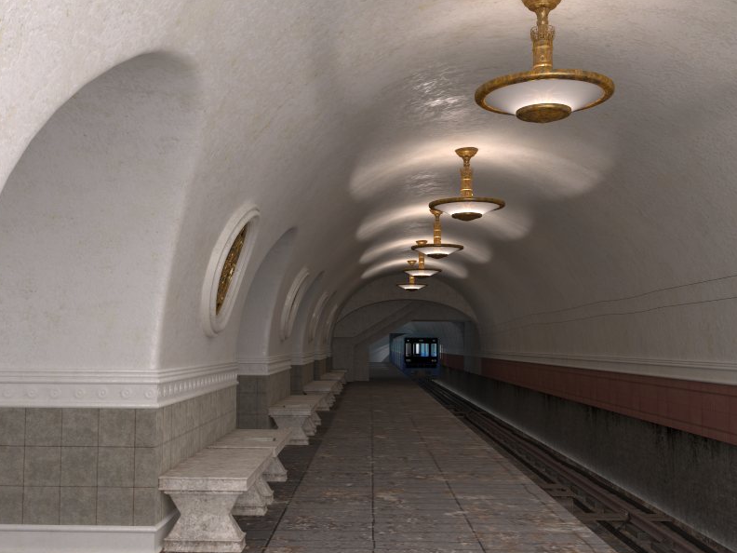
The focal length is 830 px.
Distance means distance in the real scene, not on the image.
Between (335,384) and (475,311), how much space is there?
11.0m

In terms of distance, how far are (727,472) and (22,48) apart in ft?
31.1

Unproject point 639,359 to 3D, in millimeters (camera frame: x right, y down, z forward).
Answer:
(4150, 1277, 12741)

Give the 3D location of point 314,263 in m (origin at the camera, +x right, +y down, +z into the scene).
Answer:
(-0.92, -0.23, 13.97)

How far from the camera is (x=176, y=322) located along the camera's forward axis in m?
5.97

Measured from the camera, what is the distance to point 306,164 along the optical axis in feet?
26.8

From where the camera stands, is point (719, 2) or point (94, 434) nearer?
point (94, 434)

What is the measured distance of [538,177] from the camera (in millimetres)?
11893

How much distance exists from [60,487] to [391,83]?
4377 mm

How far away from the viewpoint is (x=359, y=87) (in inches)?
279

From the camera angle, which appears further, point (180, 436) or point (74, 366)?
point (180, 436)

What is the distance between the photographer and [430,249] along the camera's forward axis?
611 inches

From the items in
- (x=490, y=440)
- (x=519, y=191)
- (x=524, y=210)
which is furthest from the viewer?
(x=490, y=440)

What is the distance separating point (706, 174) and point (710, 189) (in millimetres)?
231

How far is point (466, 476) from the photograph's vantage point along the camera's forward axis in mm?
8886

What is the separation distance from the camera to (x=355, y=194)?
11.7 m

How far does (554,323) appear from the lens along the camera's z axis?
60.0 feet

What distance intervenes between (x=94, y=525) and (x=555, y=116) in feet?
14.2

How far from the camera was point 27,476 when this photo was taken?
547cm

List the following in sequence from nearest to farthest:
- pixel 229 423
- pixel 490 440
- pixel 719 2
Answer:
pixel 719 2 → pixel 229 423 → pixel 490 440

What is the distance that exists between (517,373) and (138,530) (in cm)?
1879

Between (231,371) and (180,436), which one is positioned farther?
(231,371)

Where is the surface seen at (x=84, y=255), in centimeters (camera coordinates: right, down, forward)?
(-191, -14, 549)
